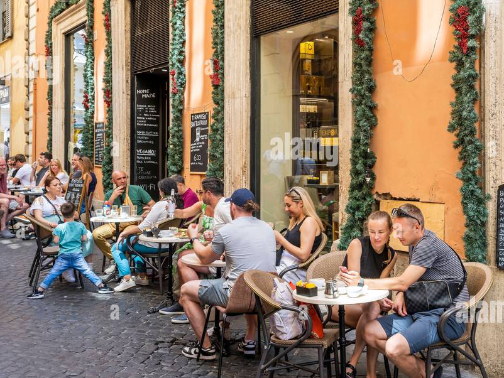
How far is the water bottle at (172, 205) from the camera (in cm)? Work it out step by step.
Edges: (172, 189), (170, 218)
Physical span ≈ 35.5 cm
Span in pixels = sqrt((172 - 170)^2 + (218 - 189)^2) = 29 px
Focal length ≈ 650 px
Distance = focal length * physical span / span in pixels = 650 * 35.5 / 29 = 795.7 cm
